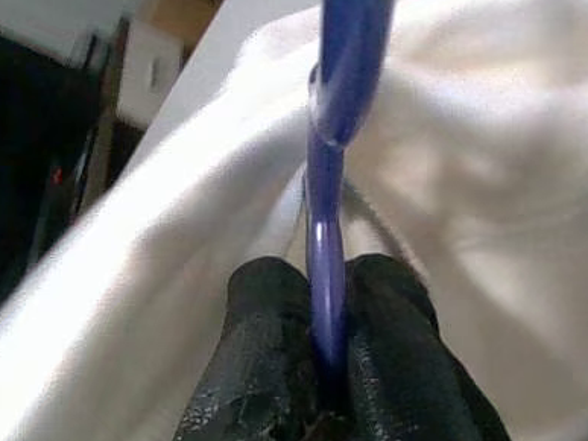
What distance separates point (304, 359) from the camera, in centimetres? about 7.0 centimetres
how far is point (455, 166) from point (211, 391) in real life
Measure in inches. about 3.3 inches
